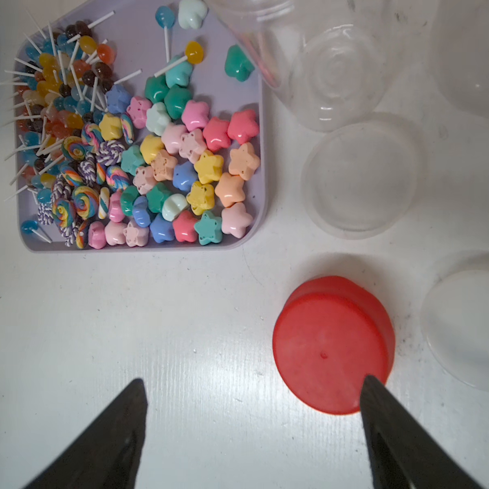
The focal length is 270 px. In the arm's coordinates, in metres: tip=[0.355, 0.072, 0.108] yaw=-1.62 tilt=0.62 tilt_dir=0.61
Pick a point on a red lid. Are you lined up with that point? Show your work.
Red lid: pixel (333, 335)
Where the gripper would land if it went straight down: (297, 334)
Offset right in the image ≈ 0.021 m
Offset up in the image ≈ 0.003 m
Image right, in the arm's axes = (cos(yaw), sin(yaw)) = (cos(-1.62), sin(-1.62)) = (-0.049, -0.999)
Image up, in the arm's axes = (-sin(yaw), cos(yaw)) = (0.999, -0.049)
Move = offset right * image right + offset up * image up = 0.021 * (-0.049, -0.999) + 0.003 * (0.999, -0.049) = (0.002, -0.021) m
New position = tip + move = (0.355, 0.072) + (0.002, -0.021) = (0.357, 0.051) m
Distance to move = sqrt(0.002^2 + (-0.021)^2) = 0.021 m
Lined up (within 0.02 m)? 0.021 >= 0.02, so no
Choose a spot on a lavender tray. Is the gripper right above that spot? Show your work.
Lavender tray: pixel (132, 33)
Where the gripper would land if it went straight down: (297, 334)
Offset right in the image ≈ -0.159 m
Offset up in the image ≈ 0.228 m
Image right, in the arm's axes = (cos(yaw), sin(yaw)) = (cos(-1.62), sin(-1.62)) = (-0.049, -0.999)
Image up, in the arm's axes = (-sin(yaw), cos(yaw)) = (0.999, -0.049)
Move = offset right * image right + offset up * image up = -0.159 * (-0.049, -0.999) + 0.228 * (0.999, -0.049) = (0.236, 0.148) m
New position = tip + move = (0.355, 0.072) + (0.236, 0.148) = (0.591, 0.220) m
Distance to move = sqrt(0.236^2 + 0.148^2) = 0.279 m
Lined up (within 0.02 m)? 0.279 >= 0.02, so no
